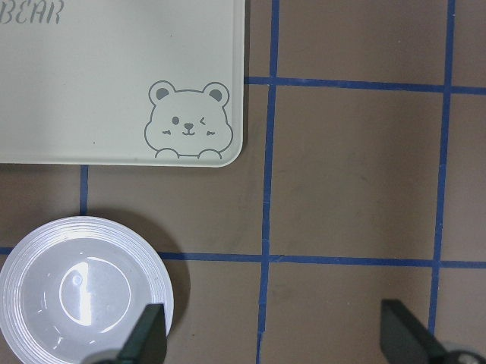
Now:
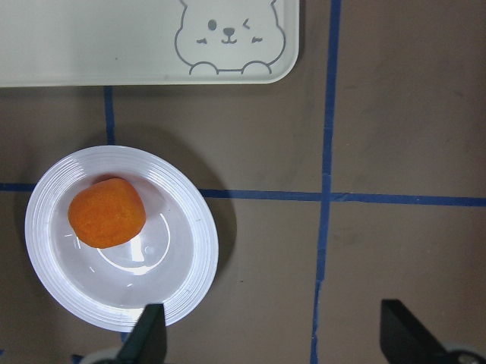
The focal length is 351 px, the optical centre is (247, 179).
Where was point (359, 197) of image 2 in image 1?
[292, 258]
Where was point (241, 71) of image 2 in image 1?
[197, 156]
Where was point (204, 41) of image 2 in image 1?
[168, 132]
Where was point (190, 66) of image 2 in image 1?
[156, 151]
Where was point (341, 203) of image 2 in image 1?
[277, 264]
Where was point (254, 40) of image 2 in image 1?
[208, 133]
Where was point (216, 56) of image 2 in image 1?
[177, 144]
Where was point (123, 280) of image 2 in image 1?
[85, 338]
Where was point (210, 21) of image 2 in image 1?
[174, 117]
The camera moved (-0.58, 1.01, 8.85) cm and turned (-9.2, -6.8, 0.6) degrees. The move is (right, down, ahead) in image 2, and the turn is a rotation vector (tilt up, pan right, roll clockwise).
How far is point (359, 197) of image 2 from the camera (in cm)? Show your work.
In image 1: (292, 258)
Lens distortion: small
With the camera's turn undone = (292, 258) rotated by (9.2, 6.8, -0.6) degrees = (334, 201)
Parallax in x = 334 - 359 = -25 px
Pixels from centre = 334 - 247 = 87 px
Depth = (focal length × move right - pixels from centre × move ahead) / parallax = (351 × (-0.58) - 87 × 8.85) / (-25) = (-203.58 - 769.95) / (-25) = -973.53 / (-25) = 38.9 cm
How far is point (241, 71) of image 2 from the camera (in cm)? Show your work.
In image 1: (197, 156)
Lens distortion: small
With the camera's turn undone = (197, 156) rotated by (9.2, 6.8, -0.6) degrees = (238, 99)
Parallax in y = 99 - 71 = 28 px
Pixels from centre = 99 - 179 = -80 px
Depth = (focal length × move down - pixels from centre × move ahead) / parallax = (351 × 1.01 - (-80) × 8.85) / 28 = (354.51 - (-708)) / 28 = 1062.51 / 28 = 37.9 cm
